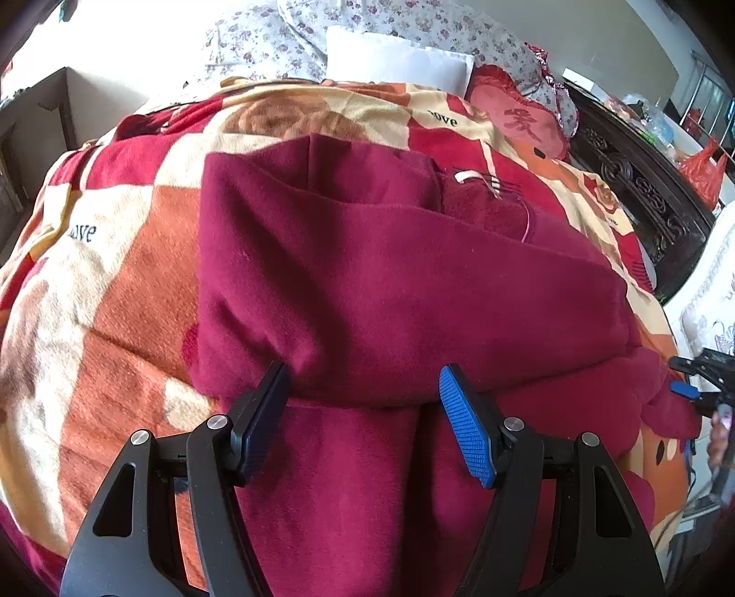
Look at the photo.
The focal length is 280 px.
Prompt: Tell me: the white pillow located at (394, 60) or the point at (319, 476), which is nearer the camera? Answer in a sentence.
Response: Between the white pillow located at (394, 60) and the point at (319, 476), the lens is nearest to the point at (319, 476).

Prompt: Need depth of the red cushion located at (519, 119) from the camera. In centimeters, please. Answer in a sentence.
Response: Looking through the camera, the red cushion located at (519, 119) is about 61.3 cm away.

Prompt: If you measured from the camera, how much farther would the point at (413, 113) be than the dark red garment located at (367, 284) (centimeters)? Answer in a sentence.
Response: The point at (413, 113) is farther from the camera than the dark red garment located at (367, 284) by 20.0 cm.

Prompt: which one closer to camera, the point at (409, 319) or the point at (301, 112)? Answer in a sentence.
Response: In this photo, of the point at (409, 319) and the point at (301, 112), the one closer to the camera is the point at (409, 319).

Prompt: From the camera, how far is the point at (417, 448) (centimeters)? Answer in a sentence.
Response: The distance between the camera and the point at (417, 448) comes out to 13.3 cm.

